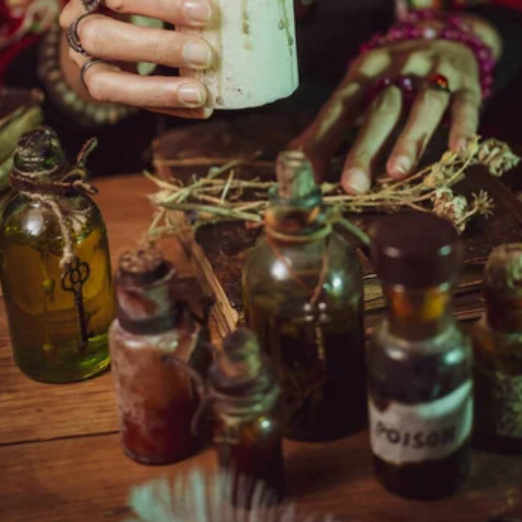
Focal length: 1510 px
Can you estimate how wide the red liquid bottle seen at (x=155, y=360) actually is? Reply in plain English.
A gripper closing on the red liquid bottle seen at (x=155, y=360) needs an opening of about 4.0 cm.
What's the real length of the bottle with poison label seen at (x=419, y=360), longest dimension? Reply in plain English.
The true length of the bottle with poison label seen at (x=419, y=360), not its pixel size, is 11.8 cm.
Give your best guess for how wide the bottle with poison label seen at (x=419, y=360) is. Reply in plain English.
A grasp on the bottle with poison label seen at (x=419, y=360) requires a jaw opening of about 4.2 cm.
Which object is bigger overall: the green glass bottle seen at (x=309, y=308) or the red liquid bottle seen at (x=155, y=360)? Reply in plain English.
The bigger of the two, the green glass bottle seen at (x=309, y=308) or the red liquid bottle seen at (x=155, y=360), is the green glass bottle.
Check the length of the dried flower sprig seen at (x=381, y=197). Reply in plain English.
The physical length of the dried flower sprig seen at (x=381, y=197) comes to roughly 19.8 cm.
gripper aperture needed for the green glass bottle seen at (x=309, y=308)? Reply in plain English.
From the image, the width of the green glass bottle seen at (x=309, y=308) is estimated at 5.1 cm.
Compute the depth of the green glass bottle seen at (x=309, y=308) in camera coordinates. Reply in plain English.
The depth of the green glass bottle seen at (x=309, y=308) is 66.1 cm.
